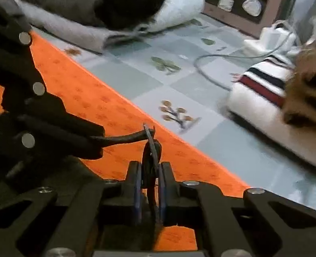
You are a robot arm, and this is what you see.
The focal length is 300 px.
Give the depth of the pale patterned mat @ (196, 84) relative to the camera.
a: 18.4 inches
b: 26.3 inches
a: 18.4 inches
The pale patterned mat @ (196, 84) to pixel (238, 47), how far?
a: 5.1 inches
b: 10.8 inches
b: 10.8 inches
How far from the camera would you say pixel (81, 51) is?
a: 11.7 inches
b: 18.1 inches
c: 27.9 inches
b: 18.1 inches
